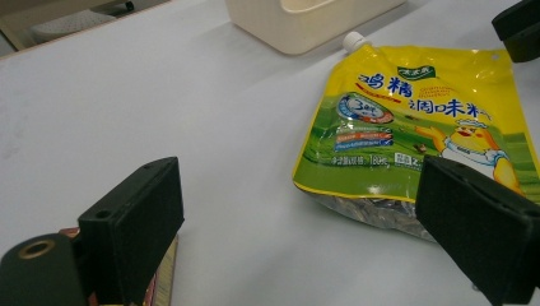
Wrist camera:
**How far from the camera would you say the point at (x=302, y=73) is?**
271 mm.

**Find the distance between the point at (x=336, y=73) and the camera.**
246 mm.

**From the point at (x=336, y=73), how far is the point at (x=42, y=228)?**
251 mm.

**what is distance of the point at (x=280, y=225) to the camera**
171 mm.

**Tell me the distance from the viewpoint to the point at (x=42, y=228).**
181 mm.

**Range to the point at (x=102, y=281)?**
61 mm.

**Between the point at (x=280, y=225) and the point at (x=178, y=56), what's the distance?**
230 mm.

